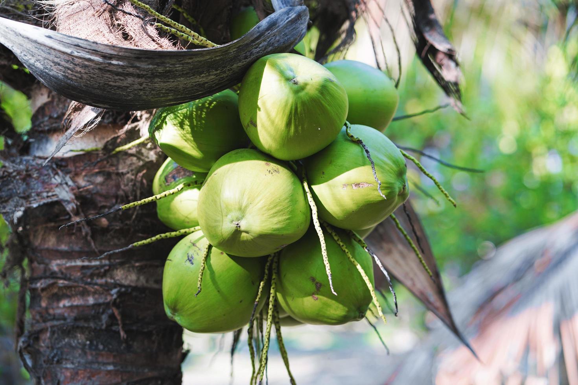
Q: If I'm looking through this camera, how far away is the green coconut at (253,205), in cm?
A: Its depth is about 95.9 cm.
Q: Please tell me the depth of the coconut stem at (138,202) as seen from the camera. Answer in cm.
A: Roughly 101.8 cm from the viewpoint.
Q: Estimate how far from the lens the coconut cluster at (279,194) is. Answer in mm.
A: I'd say 967 mm.
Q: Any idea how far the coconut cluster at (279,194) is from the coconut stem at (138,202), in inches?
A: ~8.9 in
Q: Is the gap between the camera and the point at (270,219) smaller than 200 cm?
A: Yes
